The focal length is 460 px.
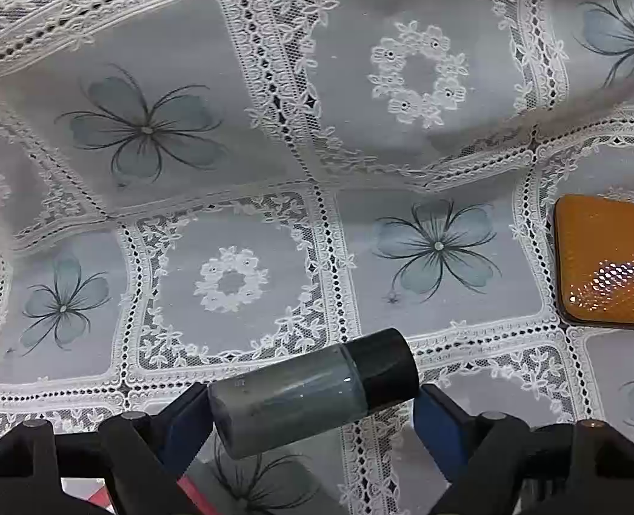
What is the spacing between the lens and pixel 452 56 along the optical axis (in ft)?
0.552

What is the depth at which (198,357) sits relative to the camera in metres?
0.232

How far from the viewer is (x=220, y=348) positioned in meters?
0.235

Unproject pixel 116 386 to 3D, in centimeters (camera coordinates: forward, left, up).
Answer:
(22.5, 11.1, -7.0)

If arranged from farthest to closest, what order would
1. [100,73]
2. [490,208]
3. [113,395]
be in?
1. [490,208]
2. [113,395]
3. [100,73]

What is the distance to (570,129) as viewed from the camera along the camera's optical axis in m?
0.203

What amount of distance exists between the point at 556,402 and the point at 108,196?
0.843 feet

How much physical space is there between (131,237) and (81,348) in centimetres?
7.5

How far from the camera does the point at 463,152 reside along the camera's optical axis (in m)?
0.204

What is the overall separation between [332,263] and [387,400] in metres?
0.133

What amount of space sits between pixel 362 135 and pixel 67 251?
0.207 metres

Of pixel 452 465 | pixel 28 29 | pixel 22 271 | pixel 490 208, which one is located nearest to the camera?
pixel 452 465

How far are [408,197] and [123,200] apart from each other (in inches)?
6.02

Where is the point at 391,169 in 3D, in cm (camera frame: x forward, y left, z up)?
(20.8, -3.5, 4.1)

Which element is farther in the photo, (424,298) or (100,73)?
(424,298)

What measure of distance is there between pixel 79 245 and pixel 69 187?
2.50 inches

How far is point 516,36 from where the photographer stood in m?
0.164

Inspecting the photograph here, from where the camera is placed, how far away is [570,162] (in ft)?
0.730

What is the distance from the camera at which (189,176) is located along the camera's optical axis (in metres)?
0.214

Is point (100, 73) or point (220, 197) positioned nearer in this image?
point (100, 73)

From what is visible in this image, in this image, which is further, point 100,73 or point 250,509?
point 250,509

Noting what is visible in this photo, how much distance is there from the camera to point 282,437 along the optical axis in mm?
120

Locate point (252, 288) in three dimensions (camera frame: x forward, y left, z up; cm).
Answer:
(25.1, 3.6, -1.7)
